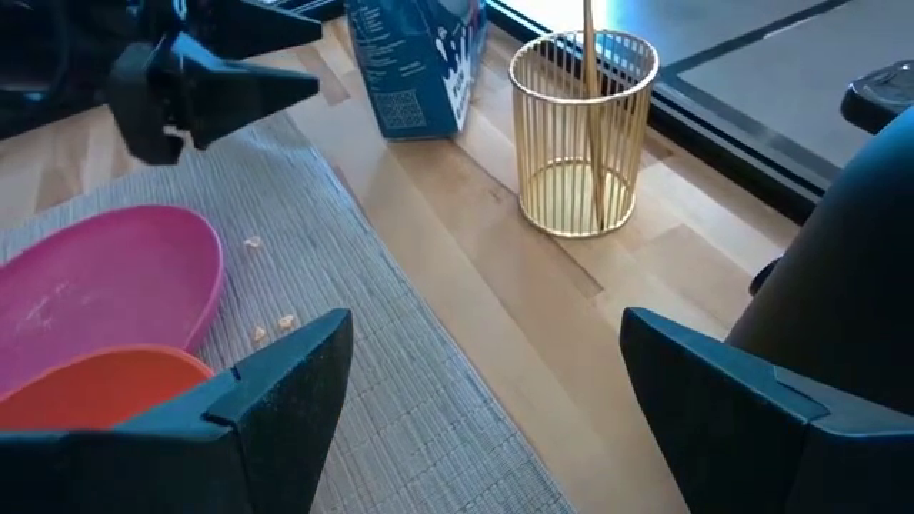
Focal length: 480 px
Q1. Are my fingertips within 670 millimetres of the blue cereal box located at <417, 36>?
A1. yep

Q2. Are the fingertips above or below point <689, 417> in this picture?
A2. above

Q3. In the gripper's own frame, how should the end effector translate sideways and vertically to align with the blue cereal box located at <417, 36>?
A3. left by 39 millimetres, then up by 85 millimetres

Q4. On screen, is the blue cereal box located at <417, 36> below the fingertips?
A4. nope

